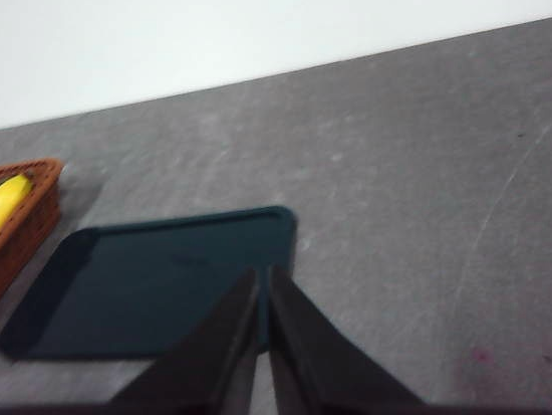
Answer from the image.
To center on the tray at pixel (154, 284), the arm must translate left.
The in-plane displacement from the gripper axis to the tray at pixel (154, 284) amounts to 9.9 centimeters left and 17.7 centimeters down.
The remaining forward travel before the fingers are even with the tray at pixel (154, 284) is 25.0 centimeters.
